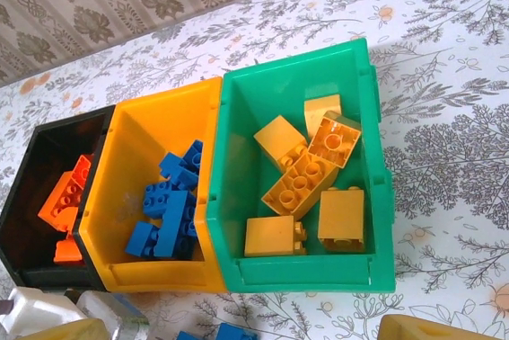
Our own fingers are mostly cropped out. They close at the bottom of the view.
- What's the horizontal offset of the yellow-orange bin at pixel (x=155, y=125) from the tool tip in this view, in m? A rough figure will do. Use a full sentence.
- The off-center distance of the yellow-orange bin at pixel (x=155, y=125) from the gripper centerline is 0.09m to the left.
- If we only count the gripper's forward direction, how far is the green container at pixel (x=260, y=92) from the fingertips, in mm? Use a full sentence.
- For the fingertips to be even with the green container at pixel (x=260, y=92), the arm must advance 252mm.
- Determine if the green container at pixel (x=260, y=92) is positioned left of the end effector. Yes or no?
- no
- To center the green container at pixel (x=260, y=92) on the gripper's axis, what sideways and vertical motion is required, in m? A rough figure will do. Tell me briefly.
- Go 0.02m to the right and 0.03m up.
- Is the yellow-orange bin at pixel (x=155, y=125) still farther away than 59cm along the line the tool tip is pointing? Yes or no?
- no
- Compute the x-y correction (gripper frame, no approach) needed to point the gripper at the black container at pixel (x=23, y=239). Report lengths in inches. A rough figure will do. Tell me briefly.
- It's 9in to the left and 5in down.
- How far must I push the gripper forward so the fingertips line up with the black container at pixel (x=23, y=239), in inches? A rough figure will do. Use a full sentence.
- The forward offset of the black container at pixel (x=23, y=239) from the gripper's fingertips along the gripper's pointing direction is 10in.
